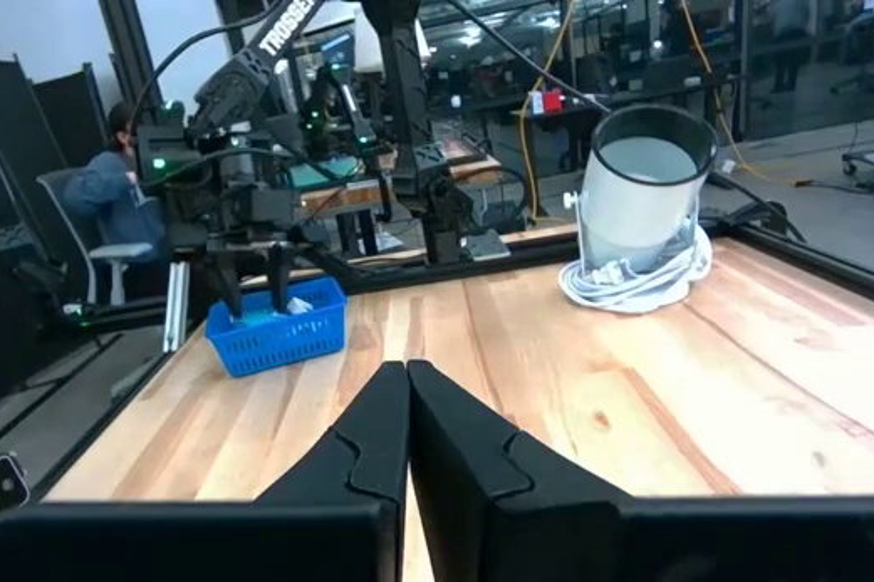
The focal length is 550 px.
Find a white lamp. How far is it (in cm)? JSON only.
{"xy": [645, 244], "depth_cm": 55.0}
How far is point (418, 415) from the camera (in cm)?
8.7
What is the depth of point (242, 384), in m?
0.573
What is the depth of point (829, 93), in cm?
426.5
